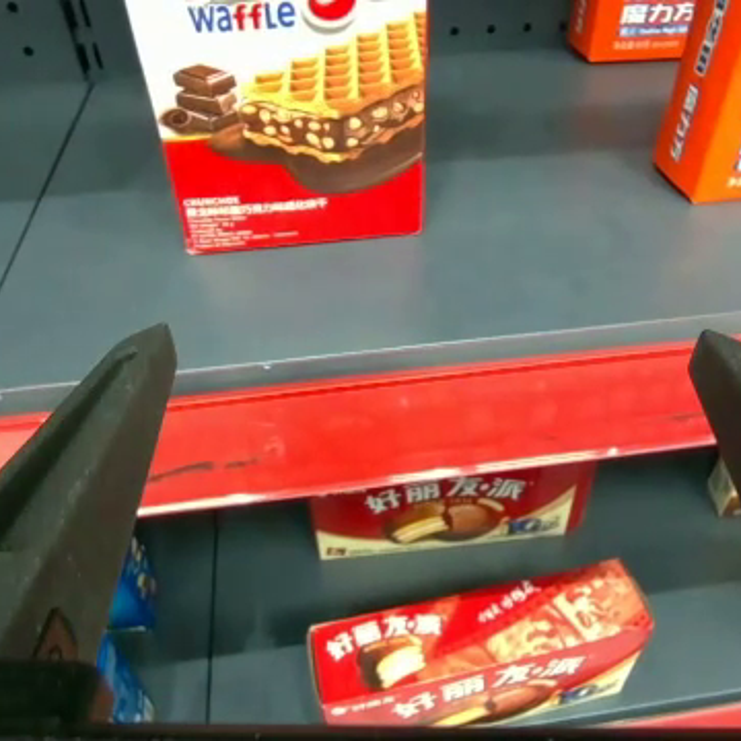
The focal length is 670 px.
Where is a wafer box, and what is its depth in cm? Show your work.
Pixel: (486, 657)
Edge pixels: (320, 694), (652, 620)
Size in the image = sqrt((652 - 320)^2 + (694 - 620)^2) = 340 px
Physical size ≈ 25.1 cm
Depth = focal length * physical size / size in the image = 670 * 25.1 / 340 = 49.5 cm
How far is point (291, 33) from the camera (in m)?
0.246
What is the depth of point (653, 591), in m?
0.644
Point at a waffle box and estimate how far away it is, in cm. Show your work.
Pixel: (285, 79)
Edge pixels: (157, 126), (422, 126)
Size in the image = 422 - 157 = 265 px
Physical size ≈ 10.4 cm
Depth = focal length * physical size / size in the image = 670 * 10.4 / 265 = 26.3 cm
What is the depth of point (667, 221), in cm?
30.1
